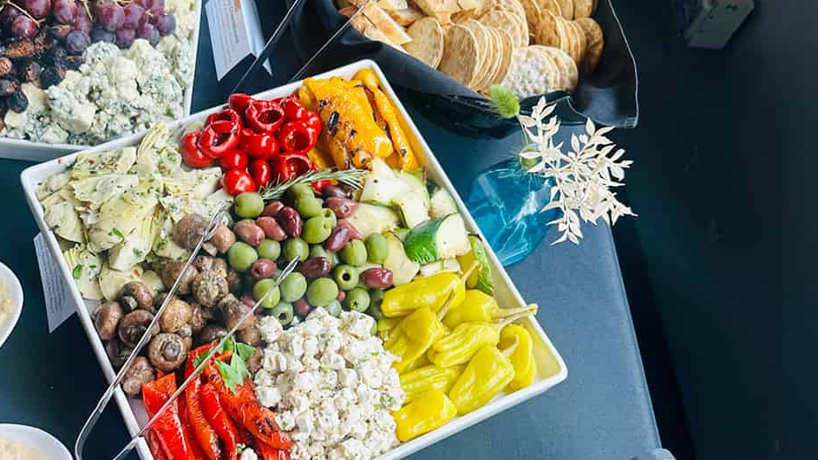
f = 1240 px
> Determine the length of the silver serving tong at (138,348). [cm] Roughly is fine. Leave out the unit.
22
